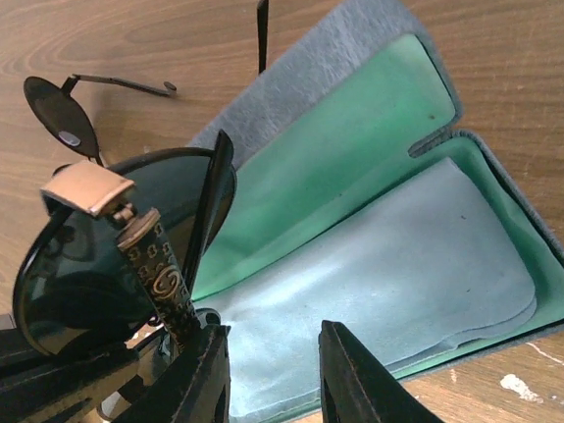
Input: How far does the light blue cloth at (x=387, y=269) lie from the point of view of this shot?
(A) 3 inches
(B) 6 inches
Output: B
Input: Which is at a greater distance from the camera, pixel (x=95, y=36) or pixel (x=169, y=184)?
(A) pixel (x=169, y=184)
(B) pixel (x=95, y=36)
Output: B
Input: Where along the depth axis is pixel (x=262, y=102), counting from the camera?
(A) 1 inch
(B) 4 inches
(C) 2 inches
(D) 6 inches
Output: B
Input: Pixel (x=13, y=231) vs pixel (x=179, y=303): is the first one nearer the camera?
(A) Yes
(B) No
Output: B
